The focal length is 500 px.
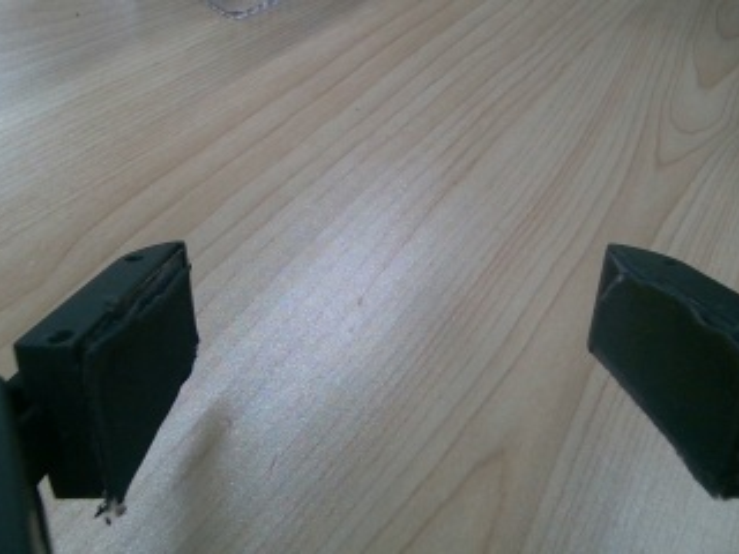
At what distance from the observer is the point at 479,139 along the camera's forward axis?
0.193 meters

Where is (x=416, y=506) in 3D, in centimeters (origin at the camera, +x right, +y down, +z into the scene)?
(1.1, 5.5, 11.9)

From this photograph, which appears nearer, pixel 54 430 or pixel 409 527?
pixel 54 430

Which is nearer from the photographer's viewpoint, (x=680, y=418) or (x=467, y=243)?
(x=680, y=418)

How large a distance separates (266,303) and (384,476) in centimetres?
5.6

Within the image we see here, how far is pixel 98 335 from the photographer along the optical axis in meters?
0.067

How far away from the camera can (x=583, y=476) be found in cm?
12.9

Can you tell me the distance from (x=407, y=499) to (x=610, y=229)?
0.388 feet

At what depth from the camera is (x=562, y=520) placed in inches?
4.80

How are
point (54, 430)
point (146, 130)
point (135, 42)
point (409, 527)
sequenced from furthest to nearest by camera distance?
point (135, 42) > point (146, 130) > point (409, 527) > point (54, 430)

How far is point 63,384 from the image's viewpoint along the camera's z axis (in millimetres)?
63

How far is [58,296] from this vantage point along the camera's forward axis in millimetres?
133

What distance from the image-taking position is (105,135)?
166mm

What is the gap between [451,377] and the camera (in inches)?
5.44

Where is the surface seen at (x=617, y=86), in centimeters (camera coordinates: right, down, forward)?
(11.2, -8.6, 22.6)

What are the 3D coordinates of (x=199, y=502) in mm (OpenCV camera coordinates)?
(-38, 51, 112)

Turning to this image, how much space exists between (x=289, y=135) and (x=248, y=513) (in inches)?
4.89

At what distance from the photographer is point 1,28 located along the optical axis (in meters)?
0.187

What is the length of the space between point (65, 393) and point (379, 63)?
0.607 ft

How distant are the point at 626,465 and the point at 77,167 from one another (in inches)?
7.23

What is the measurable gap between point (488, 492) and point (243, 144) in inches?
5.25

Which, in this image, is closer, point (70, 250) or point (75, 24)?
point (70, 250)

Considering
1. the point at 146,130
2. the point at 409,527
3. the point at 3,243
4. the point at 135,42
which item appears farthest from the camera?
the point at 135,42
